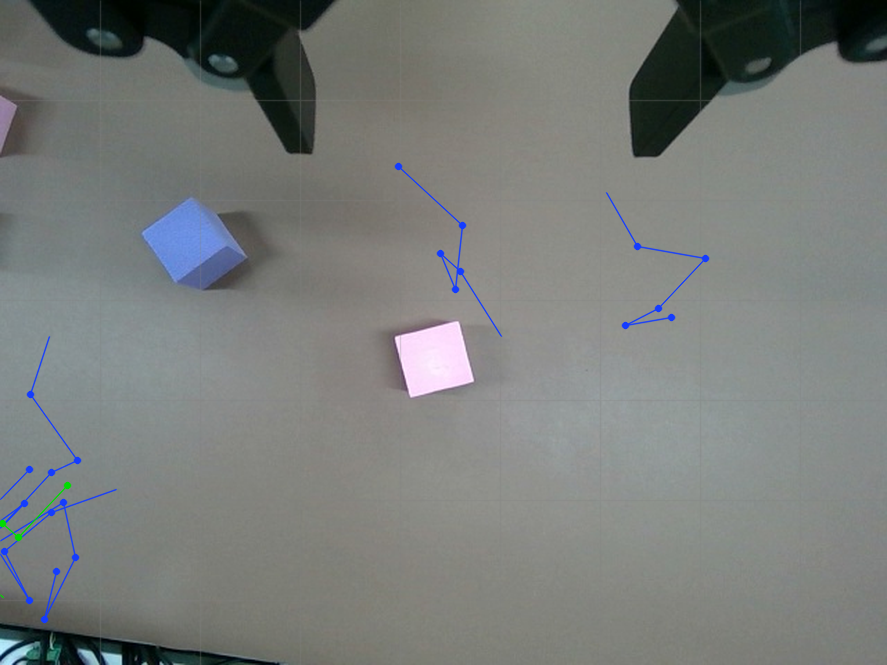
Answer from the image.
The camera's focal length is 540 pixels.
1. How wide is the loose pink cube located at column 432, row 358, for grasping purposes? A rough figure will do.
6 centimeters
